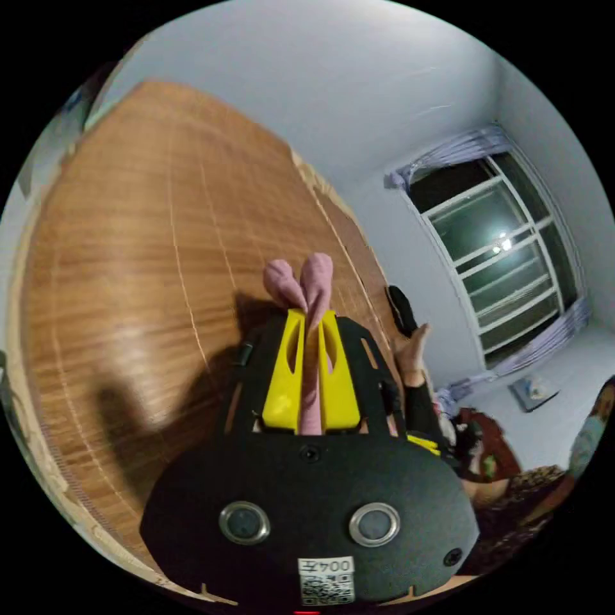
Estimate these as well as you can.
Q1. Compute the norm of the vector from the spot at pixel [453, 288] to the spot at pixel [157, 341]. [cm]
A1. 301.0 centimeters

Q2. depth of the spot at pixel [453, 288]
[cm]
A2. 211.7 centimeters

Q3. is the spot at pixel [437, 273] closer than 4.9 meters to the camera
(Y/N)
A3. Y

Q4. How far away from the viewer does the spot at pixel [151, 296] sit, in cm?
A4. 16.7 centimeters

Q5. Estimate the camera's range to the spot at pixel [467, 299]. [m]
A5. 2.034 meters

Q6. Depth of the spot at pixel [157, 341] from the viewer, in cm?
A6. 15.9 centimeters

